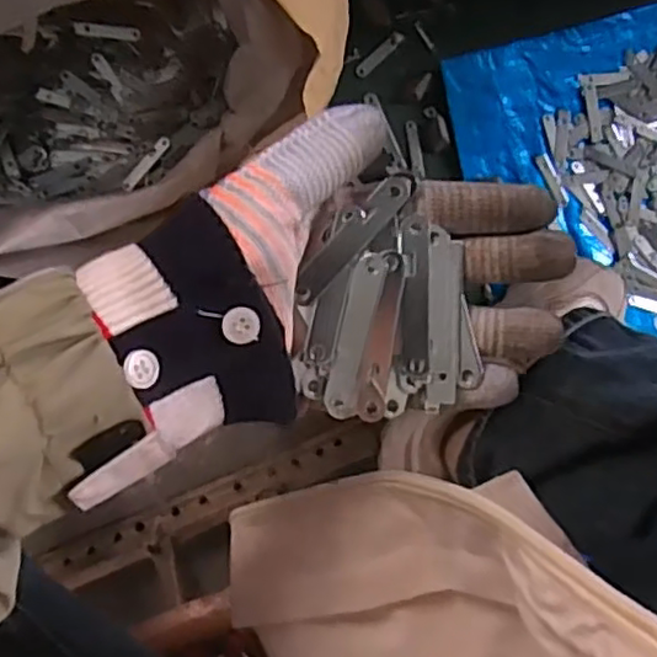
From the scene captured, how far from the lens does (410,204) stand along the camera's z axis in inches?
10.17

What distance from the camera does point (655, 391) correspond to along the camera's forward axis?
1.464 ft

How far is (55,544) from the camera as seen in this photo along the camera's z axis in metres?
0.65

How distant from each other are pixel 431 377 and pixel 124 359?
102 mm

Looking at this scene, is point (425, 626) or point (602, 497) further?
point (602, 497)

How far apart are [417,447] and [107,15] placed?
1.418ft

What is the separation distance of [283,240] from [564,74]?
20.09 inches

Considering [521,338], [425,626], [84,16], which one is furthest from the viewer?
[84,16]

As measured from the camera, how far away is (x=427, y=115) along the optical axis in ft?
2.11

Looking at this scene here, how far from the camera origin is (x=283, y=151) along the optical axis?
24.1cm

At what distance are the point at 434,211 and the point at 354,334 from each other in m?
0.05

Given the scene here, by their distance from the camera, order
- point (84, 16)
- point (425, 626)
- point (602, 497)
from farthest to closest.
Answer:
point (84, 16)
point (602, 497)
point (425, 626)

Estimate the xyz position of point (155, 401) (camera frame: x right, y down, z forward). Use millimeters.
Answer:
(-52, 22, 233)

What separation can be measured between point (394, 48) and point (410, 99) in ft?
0.15

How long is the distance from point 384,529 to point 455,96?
0.45 meters

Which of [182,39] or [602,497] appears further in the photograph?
[182,39]

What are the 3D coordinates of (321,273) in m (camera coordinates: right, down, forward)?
(-0.002, -0.019, 0.257)

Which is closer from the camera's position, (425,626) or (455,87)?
(425,626)

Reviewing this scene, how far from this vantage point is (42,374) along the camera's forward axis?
20.9 cm

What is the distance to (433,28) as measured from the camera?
64.5 centimetres

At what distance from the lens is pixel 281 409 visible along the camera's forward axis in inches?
9.85

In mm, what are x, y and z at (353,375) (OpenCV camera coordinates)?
(9, 16, 259)

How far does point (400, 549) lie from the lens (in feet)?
0.92
